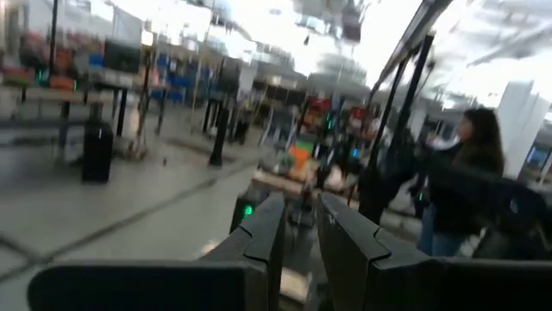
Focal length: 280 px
Is pixel 511,92 in excess of 10 m from the lens? -> nope
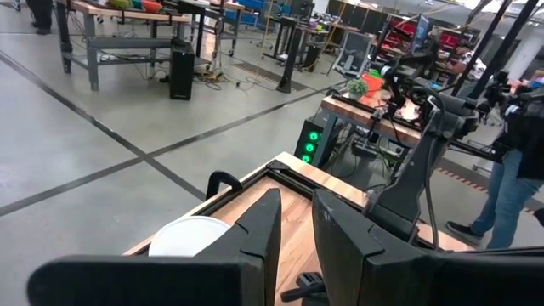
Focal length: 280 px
Is pixel 184,14 in excess of 7 m from the lens? -> nope
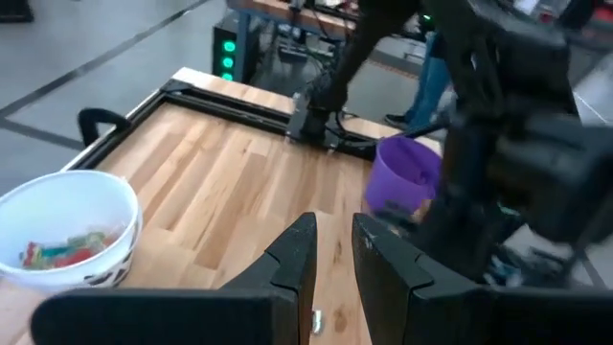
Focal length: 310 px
Is pixel 138,172 in excess of 1.3 m from the lens? -> nope
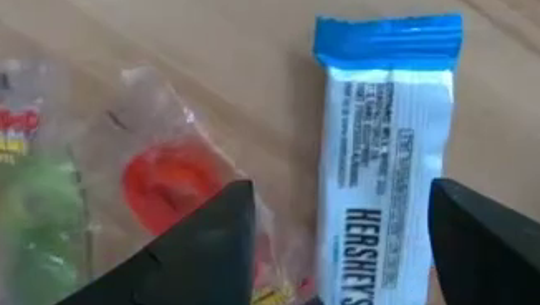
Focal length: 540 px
Is pixel 403,57 in excess of 0.09 m from the lens? -> yep
